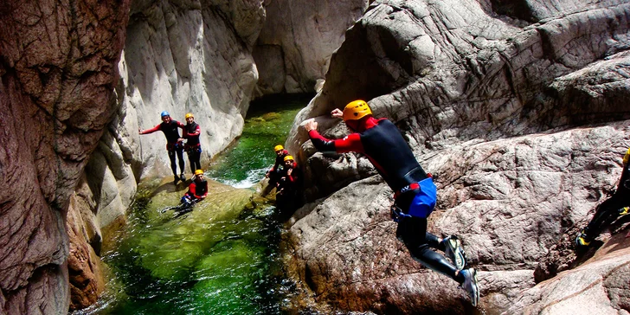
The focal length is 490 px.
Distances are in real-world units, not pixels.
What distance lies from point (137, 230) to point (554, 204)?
8.22 metres

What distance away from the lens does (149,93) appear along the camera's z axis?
525 inches

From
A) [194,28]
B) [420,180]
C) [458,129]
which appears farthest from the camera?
[194,28]

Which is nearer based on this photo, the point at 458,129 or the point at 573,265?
the point at 573,265

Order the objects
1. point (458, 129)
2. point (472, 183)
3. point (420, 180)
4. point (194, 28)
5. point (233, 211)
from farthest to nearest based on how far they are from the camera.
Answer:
point (194, 28)
point (233, 211)
point (458, 129)
point (472, 183)
point (420, 180)

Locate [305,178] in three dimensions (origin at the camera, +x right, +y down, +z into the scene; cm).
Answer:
(-20, 46, 1063)

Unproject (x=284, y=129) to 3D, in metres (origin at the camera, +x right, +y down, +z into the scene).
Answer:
(-1.20, -1.09, 19.22)

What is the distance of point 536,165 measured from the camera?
7207 mm

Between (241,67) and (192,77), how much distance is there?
153 inches

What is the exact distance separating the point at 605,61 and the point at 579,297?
5272mm

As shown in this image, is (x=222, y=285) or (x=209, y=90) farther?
(x=209, y=90)

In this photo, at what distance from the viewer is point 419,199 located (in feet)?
17.9

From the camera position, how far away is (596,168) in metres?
6.73

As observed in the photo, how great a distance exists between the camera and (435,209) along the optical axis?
25.9ft

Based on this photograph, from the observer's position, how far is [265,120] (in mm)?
20797

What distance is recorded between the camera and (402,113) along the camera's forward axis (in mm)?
9398

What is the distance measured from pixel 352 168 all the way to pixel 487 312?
12.6 ft

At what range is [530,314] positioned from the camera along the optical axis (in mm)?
4535

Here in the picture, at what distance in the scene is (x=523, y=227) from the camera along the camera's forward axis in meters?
6.89

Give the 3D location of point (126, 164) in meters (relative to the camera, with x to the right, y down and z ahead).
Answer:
(-4.40, 0.17, 11.55)

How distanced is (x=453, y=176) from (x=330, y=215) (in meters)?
2.42

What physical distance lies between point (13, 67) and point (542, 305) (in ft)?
19.9

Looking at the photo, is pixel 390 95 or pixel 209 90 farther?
pixel 209 90
